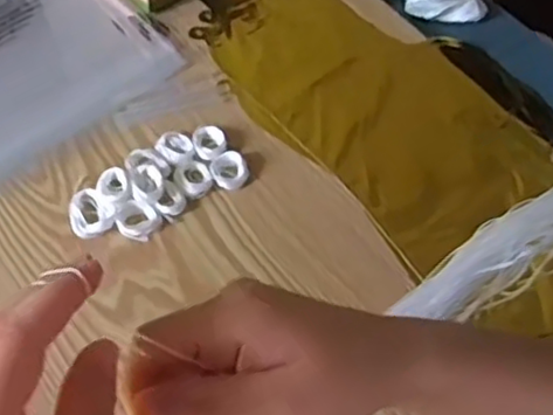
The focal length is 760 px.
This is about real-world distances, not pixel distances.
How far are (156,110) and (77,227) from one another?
0.386 feet

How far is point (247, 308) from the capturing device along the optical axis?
0.886ft

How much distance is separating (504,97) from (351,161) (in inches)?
6.31

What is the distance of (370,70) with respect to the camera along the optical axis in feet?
1.990

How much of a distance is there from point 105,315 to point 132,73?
8.25 inches

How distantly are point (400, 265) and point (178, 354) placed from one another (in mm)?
270

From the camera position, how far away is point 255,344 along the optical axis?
0.267 m

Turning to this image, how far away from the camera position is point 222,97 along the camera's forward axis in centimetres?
58.7

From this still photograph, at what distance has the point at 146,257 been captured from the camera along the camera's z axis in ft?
1.663

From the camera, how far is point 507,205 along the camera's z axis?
1.771 feet

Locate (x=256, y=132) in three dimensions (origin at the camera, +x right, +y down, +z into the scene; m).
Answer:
(-0.015, -0.056, 0.573)

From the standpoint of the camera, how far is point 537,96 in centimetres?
62.9

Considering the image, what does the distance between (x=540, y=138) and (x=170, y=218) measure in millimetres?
298

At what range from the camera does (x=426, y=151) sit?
55.8 cm

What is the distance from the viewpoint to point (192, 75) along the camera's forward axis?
0.596 metres

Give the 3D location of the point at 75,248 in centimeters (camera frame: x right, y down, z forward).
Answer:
(-13.4, 2.8, 50.5)

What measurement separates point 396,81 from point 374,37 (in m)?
0.052

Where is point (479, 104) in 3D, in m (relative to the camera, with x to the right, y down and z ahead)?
(0.159, -0.080, 0.590)
